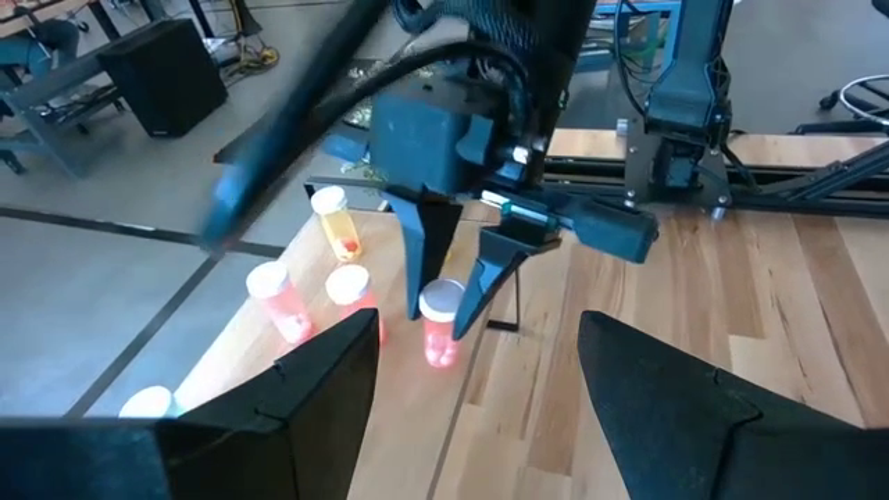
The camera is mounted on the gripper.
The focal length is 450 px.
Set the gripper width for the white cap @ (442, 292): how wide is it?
24 millimeters

